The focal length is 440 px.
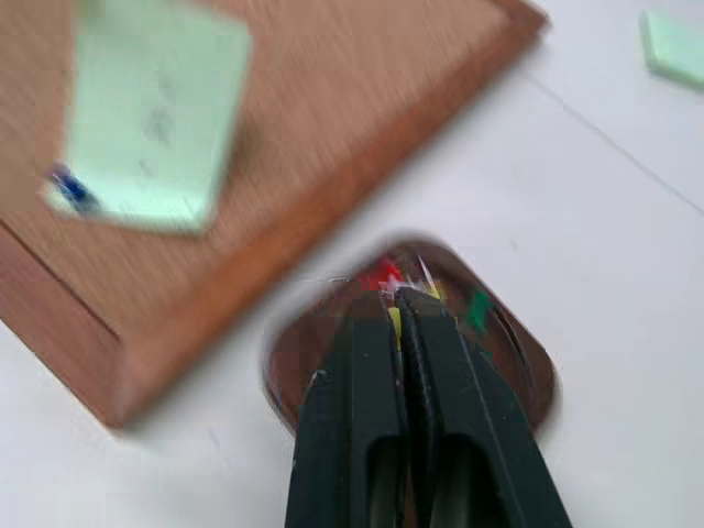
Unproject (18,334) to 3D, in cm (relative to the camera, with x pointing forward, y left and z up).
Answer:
(12.4, 9.5, -2.0)

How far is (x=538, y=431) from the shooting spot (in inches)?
6.15

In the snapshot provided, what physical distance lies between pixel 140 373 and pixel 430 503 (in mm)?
96

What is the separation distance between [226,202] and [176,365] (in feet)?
0.200

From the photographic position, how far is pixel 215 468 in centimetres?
12.7

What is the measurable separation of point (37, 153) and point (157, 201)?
0.148 ft

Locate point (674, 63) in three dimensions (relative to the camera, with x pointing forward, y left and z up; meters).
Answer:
(0.289, -0.221, 0.136)

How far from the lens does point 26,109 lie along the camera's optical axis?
0.156 meters

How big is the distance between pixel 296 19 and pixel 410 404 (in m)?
0.201

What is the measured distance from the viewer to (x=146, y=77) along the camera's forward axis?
0.139 metres

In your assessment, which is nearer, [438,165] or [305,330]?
[305,330]

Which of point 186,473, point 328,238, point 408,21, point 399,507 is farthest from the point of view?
point 408,21

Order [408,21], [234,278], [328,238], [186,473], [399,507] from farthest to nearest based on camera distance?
[408,21]
[328,238]
[234,278]
[186,473]
[399,507]

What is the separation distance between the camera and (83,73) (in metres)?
0.135

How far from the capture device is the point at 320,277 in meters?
0.162

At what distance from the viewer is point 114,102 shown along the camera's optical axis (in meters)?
0.141

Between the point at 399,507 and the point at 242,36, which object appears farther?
the point at 242,36

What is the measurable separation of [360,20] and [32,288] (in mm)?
189

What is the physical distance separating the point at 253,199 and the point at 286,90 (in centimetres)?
5.8

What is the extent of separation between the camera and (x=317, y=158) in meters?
0.176

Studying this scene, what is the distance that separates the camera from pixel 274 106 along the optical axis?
182 millimetres

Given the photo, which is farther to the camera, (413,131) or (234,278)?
(413,131)

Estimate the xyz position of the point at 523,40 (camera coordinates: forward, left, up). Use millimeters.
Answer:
(238, -98, 125)
